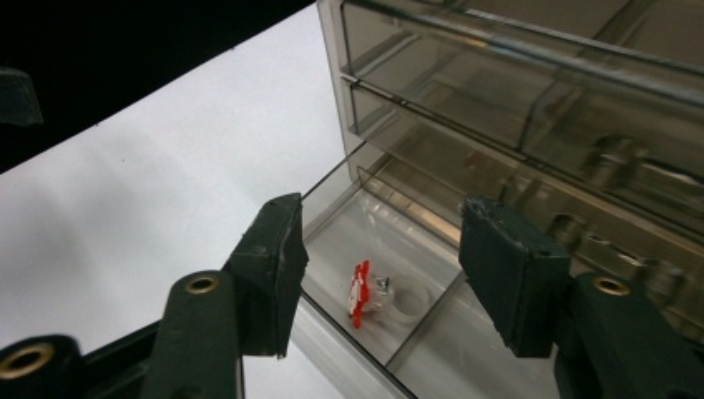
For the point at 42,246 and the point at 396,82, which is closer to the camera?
the point at 396,82

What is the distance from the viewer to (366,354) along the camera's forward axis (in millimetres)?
120

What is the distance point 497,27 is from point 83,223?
0.781 feet

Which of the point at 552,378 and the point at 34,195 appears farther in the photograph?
the point at 34,195

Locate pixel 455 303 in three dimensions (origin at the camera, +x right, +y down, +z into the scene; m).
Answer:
(0.045, 0.045, 0.155)

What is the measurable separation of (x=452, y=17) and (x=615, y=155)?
0.057m

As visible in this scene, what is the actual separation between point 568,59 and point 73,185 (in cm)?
27.8

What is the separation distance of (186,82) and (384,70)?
0.225 meters

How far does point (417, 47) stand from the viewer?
0.114 meters

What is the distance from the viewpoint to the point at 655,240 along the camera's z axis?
9.6 cm

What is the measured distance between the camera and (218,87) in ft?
0.933

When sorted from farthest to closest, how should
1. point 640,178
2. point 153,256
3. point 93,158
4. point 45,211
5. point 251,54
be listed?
point 251,54, point 93,158, point 45,211, point 153,256, point 640,178

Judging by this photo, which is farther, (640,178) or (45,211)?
(45,211)

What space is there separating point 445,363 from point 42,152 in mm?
311

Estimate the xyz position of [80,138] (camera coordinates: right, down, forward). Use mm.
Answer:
(-200, -44, 265)

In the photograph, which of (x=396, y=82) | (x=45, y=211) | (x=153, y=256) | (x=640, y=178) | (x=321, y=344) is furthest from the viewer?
(x=45, y=211)

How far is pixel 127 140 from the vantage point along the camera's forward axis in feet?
0.843

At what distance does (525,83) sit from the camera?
9.6 cm

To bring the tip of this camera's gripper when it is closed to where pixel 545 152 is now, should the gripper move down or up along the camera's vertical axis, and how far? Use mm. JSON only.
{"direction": "up", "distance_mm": 20}

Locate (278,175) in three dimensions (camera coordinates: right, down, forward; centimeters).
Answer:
(-4.4, -1.4, 21.7)

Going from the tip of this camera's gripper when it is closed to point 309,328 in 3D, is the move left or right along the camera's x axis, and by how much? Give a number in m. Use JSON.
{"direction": "left", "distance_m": 0.027}

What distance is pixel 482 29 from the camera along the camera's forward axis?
0.317 ft

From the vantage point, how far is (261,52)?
1.016ft

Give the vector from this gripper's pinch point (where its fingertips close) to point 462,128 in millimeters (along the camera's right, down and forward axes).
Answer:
(29, -30, 10)

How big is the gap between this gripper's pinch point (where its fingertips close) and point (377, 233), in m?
0.070

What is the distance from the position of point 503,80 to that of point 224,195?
16.5 centimetres

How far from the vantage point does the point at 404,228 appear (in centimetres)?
18.2
